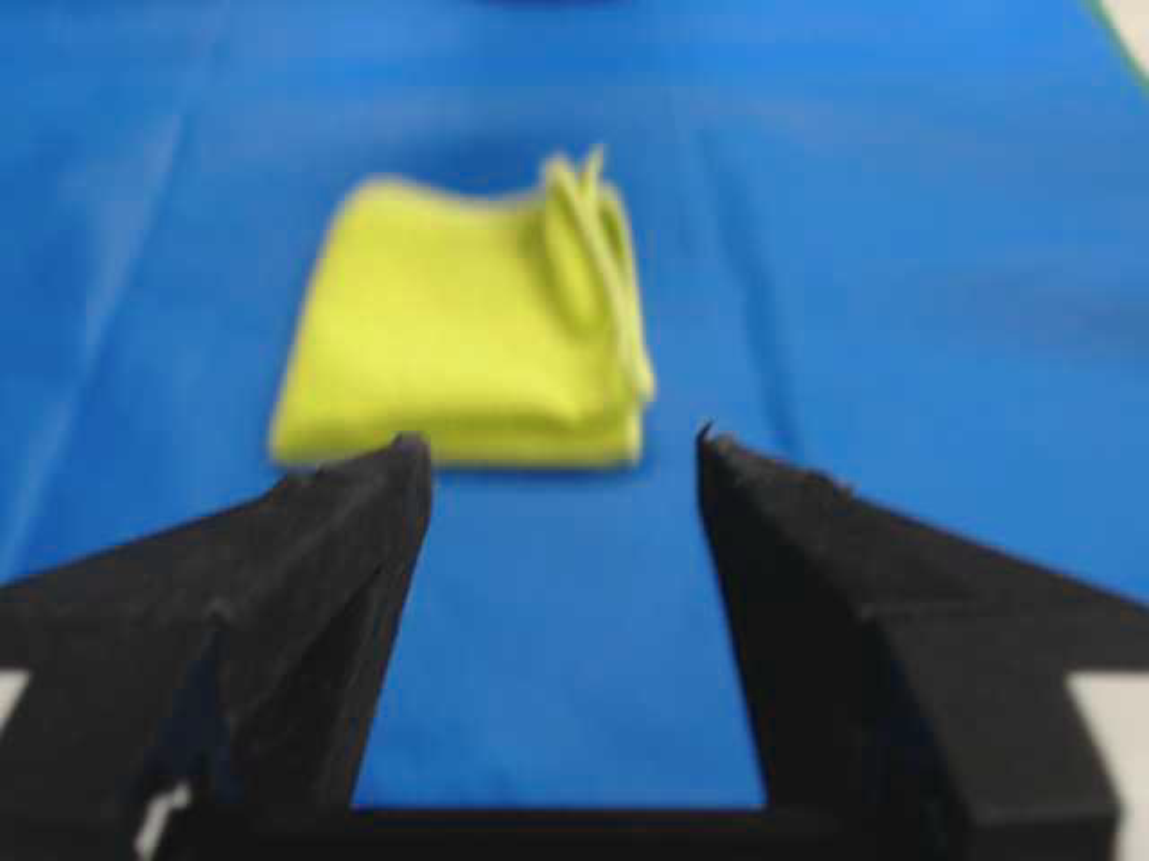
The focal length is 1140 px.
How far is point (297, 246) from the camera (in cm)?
52.8
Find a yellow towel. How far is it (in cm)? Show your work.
Location: (473, 323)
Edges: (305, 305), (639, 310)
Apparent size = √((639 - 305)² + (310 - 305)²) = 334 px
True size ≈ 13.5 cm
Distance = focal length · true size / apparent size = 1140 · 13.5 / 334 = 46.1 cm
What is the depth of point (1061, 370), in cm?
44.5
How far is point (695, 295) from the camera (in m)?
0.492
